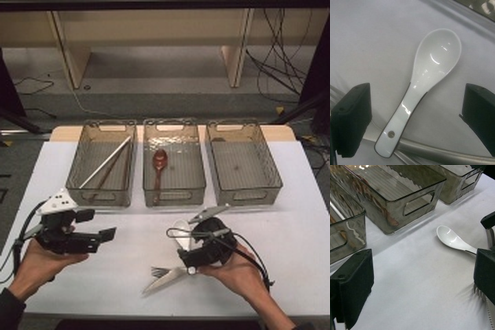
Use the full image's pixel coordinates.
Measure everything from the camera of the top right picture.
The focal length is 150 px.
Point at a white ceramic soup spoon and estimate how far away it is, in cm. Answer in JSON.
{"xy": [423, 80], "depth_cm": 14.3}
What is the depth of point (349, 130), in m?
0.067
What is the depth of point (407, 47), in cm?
17.2
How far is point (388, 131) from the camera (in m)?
0.126
